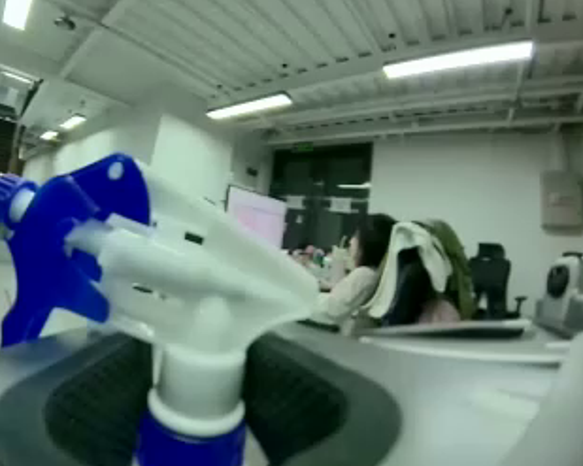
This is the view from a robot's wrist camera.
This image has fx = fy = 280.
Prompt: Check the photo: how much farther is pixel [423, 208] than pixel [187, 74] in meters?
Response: Approximately 1.19 m

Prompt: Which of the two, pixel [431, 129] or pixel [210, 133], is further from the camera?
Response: Pixel [431, 129]

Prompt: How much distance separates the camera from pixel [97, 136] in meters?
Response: Approximately 2.53 m

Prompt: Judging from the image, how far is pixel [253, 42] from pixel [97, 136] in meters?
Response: Approximately 2.02 m

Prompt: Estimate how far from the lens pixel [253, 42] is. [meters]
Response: Approximately 2.08 m

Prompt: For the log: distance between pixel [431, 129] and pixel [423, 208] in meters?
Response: Approximately 0.92 m

